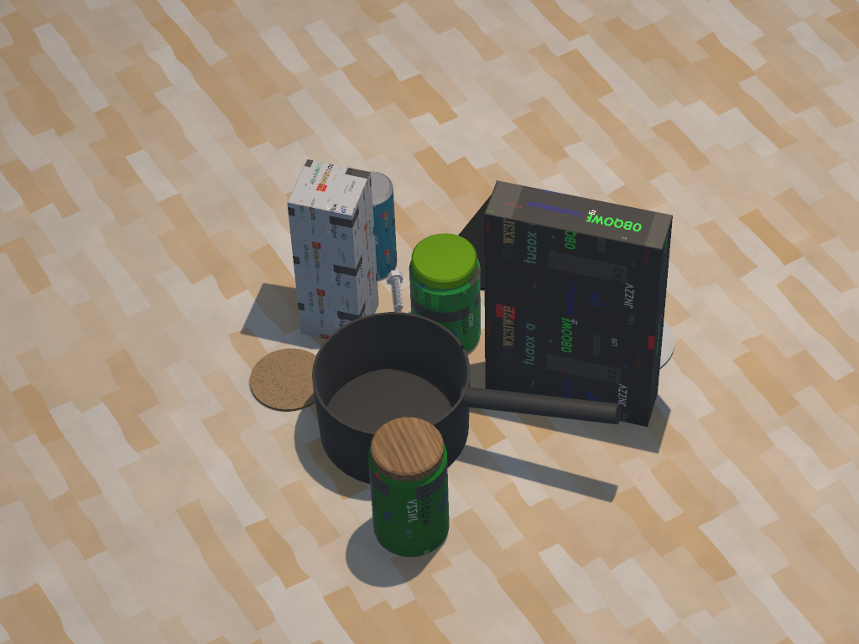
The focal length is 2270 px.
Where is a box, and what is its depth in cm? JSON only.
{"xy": [333, 246], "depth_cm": 246.1}
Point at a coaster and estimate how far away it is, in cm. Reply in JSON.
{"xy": [284, 380], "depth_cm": 254.8}
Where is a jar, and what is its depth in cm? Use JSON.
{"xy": [408, 486], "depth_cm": 229.4}
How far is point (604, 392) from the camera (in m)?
2.473
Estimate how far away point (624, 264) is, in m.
2.308
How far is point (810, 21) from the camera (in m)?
2.913
